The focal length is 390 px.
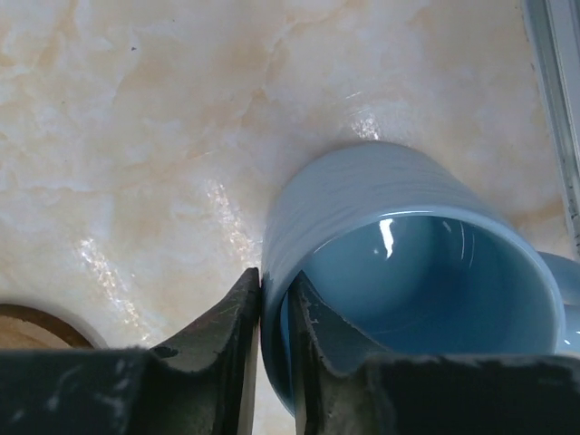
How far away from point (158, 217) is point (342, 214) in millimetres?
118

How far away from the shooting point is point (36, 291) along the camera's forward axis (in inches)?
8.38

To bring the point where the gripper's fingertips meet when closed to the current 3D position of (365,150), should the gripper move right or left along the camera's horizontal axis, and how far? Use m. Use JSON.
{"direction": "right", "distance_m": 0.039}

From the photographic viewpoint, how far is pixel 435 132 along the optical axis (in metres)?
0.183

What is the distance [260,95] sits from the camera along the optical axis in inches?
7.09

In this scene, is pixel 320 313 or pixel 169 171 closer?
pixel 320 313

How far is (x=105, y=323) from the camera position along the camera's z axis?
218 millimetres

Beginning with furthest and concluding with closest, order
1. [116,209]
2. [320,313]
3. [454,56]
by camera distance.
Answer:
1. [116,209]
2. [454,56]
3. [320,313]

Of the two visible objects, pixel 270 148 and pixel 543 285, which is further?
pixel 270 148

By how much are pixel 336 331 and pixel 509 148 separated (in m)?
0.147

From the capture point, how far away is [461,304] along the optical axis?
0.170m

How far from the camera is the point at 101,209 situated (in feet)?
0.650

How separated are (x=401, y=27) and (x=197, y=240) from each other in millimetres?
138

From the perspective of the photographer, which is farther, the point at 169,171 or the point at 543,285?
the point at 169,171

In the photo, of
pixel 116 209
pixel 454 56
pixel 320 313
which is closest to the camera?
pixel 320 313

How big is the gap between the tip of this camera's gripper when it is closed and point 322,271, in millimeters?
54

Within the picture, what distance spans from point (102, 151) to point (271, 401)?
16.7 centimetres

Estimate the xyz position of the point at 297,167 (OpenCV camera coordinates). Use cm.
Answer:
(0.4, -2.4, 18.9)

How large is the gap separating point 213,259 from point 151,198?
0.144 ft

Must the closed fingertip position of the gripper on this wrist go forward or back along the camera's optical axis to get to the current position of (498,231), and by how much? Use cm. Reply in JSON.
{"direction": "back", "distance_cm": 4.0}

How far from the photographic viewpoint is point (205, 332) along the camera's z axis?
0.085m

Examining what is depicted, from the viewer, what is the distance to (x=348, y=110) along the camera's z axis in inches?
7.12

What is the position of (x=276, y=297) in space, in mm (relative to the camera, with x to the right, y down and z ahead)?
(-4, 23, 113)

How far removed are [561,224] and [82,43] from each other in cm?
24.4

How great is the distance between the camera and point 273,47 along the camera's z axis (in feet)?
0.571

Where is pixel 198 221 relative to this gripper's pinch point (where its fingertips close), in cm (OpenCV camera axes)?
(-4.1, -1.9, 5.0)

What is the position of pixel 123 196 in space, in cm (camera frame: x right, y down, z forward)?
(-8.4, -1.1, 19.6)
